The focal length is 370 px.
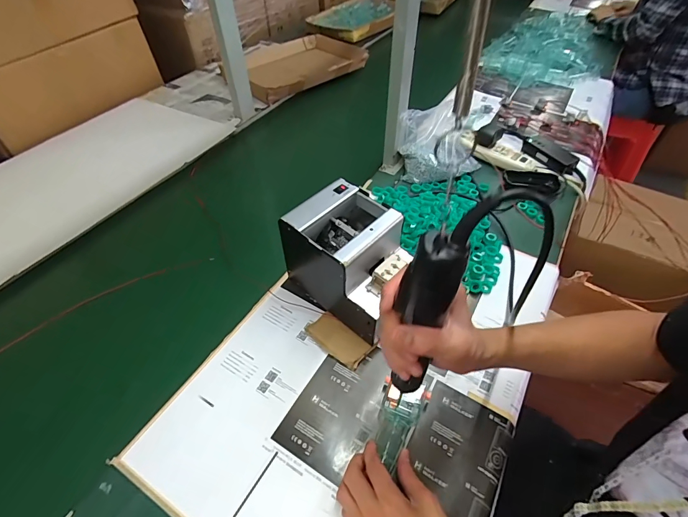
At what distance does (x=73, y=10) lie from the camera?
100.7cm

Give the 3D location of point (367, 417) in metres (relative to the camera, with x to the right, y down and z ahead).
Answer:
(0.031, 0.208, 0.487)

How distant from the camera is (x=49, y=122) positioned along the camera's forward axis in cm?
108.4

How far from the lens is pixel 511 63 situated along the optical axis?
3.993 ft

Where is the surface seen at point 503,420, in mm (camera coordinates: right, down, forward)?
(211, 213, 488)

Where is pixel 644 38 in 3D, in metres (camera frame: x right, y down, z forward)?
(1.071, -0.782, 1.299)

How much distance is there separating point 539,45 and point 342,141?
0.73 metres

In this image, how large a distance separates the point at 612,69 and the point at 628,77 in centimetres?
19.5

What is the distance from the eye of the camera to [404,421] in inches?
18.27

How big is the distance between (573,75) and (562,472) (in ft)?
3.88

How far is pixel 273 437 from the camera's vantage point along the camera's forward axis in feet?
1.55

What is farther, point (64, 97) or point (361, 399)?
point (64, 97)

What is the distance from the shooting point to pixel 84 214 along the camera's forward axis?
820 mm

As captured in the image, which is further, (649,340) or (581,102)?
(581,102)

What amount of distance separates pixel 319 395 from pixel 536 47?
4.349 ft

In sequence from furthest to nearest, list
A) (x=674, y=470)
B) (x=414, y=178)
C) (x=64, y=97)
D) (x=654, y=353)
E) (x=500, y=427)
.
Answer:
(x=64, y=97) > (x=414, y=178) > (x=500, y=427) > (x=654, y=353) > (x=674, y=470)

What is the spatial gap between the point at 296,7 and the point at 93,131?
4.087ft

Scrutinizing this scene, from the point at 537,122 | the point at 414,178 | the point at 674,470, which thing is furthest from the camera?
the point at 537,122

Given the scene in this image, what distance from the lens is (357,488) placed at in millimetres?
399

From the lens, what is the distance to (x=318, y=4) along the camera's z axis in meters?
1.71

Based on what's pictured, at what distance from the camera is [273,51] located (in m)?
1.37

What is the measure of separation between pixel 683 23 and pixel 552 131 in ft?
2.75

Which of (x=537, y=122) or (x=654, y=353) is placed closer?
(x=654, y=353)
